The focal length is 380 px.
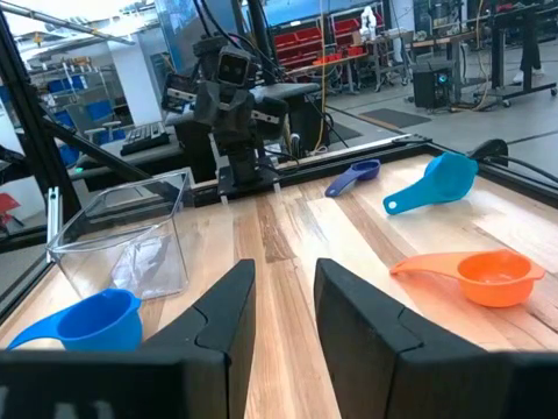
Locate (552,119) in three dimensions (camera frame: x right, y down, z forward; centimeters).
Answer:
(227.2, -75.2, 330.9)

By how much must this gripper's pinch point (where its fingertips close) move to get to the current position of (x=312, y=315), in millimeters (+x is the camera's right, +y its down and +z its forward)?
(29, 83, 254)

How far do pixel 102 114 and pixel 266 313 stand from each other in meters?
4.001

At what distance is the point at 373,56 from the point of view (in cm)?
454.8

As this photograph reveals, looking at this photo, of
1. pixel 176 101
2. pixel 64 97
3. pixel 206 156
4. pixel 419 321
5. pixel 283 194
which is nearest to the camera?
pixel 419 321

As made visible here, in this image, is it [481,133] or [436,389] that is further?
[481,133]

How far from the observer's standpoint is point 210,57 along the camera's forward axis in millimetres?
584

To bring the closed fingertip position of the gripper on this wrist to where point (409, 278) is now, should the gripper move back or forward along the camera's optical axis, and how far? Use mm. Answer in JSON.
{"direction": "forward", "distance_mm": 279}

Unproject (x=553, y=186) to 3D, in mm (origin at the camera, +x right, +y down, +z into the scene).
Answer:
(330, -27, 478)

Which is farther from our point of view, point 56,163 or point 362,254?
point 56,163

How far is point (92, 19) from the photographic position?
348.1 cm

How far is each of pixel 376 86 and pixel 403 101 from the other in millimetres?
398

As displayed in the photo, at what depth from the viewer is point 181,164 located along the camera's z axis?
1.085m

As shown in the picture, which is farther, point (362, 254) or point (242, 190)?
point (242, 190)

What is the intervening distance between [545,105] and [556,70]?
1420mm

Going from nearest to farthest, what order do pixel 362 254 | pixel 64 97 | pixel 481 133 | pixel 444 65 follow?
pixel 362 254
pixel 481 133
pixel 64 97
pixel 444 65

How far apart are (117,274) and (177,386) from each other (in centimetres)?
42.6

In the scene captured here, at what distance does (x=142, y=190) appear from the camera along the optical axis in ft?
2.041

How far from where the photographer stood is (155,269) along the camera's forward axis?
1.401 feet

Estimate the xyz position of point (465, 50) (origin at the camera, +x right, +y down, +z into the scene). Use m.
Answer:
(2.028, -1.737, 4.271)

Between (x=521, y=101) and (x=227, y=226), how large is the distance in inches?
170.81

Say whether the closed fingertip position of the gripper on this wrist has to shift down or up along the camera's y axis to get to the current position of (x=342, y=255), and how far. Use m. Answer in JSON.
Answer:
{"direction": "down", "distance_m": 0.035}

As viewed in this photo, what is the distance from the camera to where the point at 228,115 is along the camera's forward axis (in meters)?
0.533

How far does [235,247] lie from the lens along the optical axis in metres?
0.523

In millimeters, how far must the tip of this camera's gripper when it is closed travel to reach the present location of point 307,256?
358

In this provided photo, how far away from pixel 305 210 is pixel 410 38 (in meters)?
4.481

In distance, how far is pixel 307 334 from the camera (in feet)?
1.119
